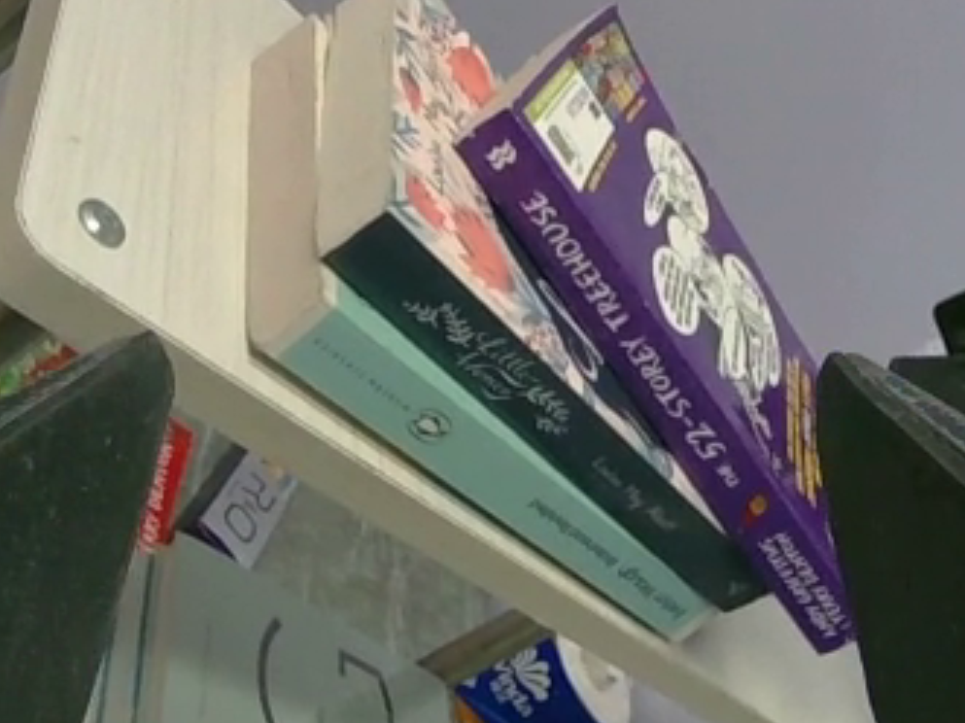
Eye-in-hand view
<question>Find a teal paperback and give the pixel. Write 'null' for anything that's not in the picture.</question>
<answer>(479, 406)</answer>
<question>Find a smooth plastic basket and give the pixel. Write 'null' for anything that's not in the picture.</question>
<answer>null</answer>
